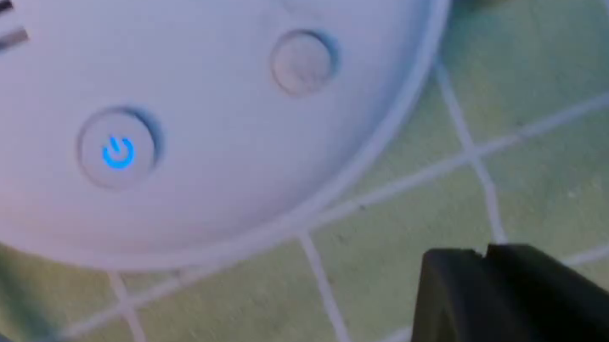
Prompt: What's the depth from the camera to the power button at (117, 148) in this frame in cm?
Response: 15.5

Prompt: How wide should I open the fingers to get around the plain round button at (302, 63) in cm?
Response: 1.3

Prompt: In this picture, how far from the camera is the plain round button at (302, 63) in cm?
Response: 15.8

